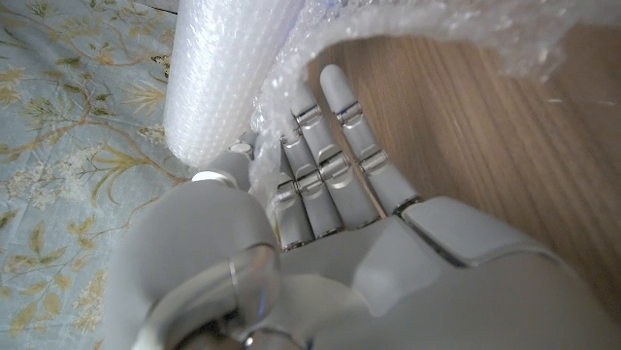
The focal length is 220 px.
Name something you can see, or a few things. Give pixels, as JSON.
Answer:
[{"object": "sheet", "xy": [290, 87]}, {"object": "roll", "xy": [223, 67]}]

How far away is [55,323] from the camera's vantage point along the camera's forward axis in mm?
333

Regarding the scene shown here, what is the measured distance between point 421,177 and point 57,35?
0.89m

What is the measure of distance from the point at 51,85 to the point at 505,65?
789mm

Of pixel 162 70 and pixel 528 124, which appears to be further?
pixel 162 70

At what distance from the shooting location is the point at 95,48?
576 millimetres

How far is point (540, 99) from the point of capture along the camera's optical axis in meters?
0.12

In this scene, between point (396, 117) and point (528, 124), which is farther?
point (396, 117)

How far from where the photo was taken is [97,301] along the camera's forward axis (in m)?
0.35

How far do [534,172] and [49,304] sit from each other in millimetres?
604

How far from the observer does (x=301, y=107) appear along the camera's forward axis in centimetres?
11.5

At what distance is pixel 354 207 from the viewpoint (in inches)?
3.93

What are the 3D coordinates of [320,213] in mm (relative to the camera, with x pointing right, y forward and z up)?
(7, 105, -15)

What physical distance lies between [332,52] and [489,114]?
1.061 ft

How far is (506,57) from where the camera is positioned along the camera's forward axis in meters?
0.14

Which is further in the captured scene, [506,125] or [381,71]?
[381,71]

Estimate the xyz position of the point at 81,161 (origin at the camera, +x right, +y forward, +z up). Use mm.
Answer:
(-451, 436, 35)

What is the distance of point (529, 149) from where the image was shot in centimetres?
12.4
